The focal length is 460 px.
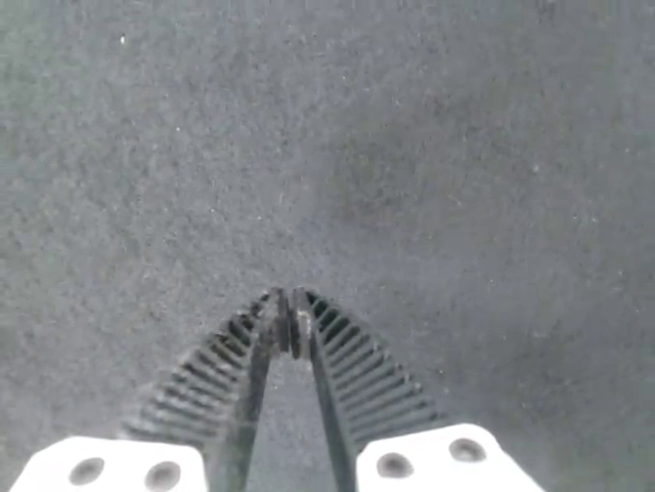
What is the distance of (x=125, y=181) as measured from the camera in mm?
153

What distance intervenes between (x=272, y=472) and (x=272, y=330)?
79mm

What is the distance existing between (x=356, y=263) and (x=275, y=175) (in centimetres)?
4.0

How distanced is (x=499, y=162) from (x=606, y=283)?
0.057 meters

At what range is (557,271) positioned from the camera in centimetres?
16.0

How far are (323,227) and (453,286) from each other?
0.049m

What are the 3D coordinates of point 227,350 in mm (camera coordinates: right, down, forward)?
(-20, 24, 101)

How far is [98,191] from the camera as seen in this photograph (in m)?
0.153

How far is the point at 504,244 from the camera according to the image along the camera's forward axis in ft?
0.520

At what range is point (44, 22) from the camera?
14.6 cm

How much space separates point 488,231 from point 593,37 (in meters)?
0.069

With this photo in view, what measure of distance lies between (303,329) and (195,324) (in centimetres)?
5.8

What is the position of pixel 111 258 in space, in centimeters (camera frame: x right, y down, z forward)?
(-7.1, 0.7, 15.7)

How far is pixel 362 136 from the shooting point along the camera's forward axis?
15.2 centimetres

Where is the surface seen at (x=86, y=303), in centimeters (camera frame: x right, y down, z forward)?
(-8.0, 2.2, 15.9)

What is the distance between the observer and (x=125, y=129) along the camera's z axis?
15.1cm

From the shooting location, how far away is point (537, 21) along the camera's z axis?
14.8 centimetres

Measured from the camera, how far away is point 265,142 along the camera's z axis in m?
0.152
